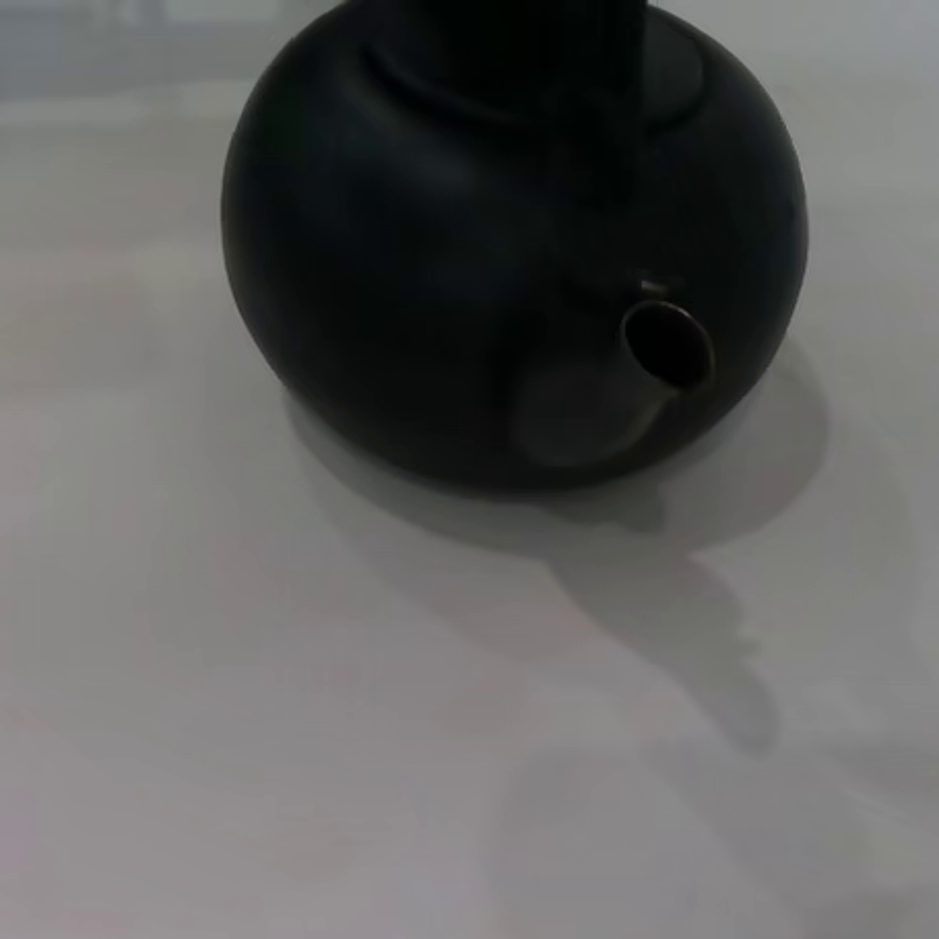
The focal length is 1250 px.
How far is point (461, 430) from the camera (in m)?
0.25
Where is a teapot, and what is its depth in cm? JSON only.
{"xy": [516, 217], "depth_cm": 23.1}
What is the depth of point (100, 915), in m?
0.21
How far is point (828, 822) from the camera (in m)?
0.24
